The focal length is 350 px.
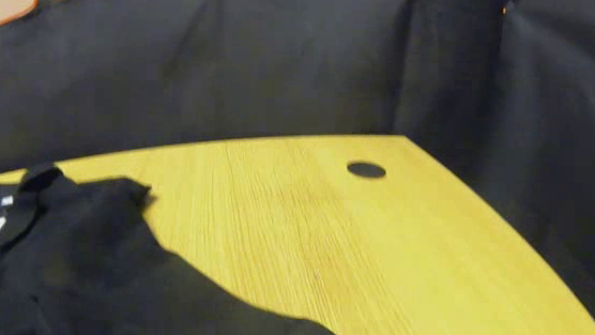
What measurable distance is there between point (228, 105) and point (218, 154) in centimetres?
12.4

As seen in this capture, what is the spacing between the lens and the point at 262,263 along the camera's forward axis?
0.875 feet

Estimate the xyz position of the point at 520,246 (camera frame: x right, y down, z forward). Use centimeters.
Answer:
(24.2, 7.3, 31.9)

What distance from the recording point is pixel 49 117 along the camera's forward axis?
1.692 ft

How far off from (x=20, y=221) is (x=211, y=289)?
25.7 cm

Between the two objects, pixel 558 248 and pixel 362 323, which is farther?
pixel 558 248

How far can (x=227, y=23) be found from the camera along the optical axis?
529 mm

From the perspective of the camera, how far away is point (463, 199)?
1.322ft

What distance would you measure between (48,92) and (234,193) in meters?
0.422

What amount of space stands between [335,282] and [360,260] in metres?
0.036

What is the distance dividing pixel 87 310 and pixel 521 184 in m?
0.780

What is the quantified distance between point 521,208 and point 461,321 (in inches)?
22.23

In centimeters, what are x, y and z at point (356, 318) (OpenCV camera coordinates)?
(4.3, 11.2, 21.6)

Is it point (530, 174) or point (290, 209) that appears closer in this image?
point (290, 209)

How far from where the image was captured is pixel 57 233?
0.903 ft

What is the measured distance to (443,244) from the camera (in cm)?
31.0

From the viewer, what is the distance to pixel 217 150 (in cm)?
52.6

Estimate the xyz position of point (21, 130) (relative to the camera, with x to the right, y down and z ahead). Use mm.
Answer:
(-484, -127, 506)

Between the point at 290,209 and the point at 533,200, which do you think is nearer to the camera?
the point at 290,209

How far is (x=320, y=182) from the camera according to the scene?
0.417m

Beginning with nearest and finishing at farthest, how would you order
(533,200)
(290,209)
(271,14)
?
(290,209)
(271,14)
(533,200)

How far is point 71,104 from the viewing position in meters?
0.519

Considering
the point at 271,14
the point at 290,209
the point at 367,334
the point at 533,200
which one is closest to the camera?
the point at 367,334
